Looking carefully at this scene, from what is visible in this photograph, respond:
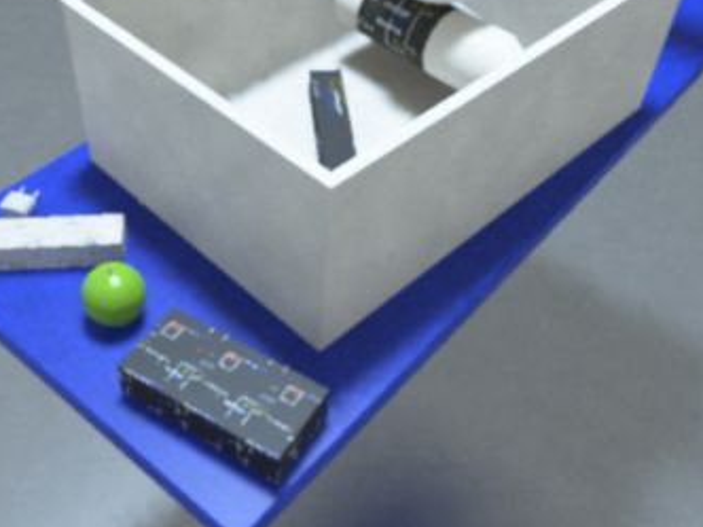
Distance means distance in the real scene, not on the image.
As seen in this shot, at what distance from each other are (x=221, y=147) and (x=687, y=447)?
1464 mm

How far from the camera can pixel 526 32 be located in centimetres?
123.5

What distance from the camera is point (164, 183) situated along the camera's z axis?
3.053 ft

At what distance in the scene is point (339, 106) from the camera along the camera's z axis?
1.079 m

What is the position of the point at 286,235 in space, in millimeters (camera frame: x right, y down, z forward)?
(-60, -26, 800)

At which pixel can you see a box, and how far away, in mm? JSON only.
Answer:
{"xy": [225, 392], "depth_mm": 780}

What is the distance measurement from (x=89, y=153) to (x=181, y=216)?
0.195m

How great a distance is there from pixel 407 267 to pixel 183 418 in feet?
0.930

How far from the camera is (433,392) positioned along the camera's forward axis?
1.951 m

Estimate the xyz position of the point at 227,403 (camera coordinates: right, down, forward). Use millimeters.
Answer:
(-111, 125, 772)

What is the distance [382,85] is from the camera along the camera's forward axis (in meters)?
1.181

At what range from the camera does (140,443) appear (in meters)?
0.784

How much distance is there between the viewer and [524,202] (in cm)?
104.2

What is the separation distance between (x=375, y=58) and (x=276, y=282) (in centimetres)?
49.0

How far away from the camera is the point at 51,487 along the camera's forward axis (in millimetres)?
1721
